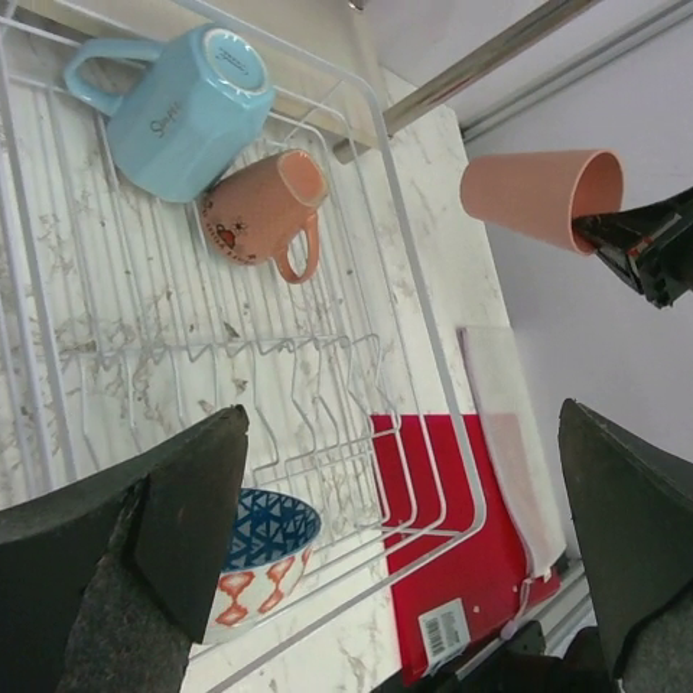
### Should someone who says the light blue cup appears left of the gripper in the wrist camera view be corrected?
no

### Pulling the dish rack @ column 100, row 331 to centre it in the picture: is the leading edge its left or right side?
right

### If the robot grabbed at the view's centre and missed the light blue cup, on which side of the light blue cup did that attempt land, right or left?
right

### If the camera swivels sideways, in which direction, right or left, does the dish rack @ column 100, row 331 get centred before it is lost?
left

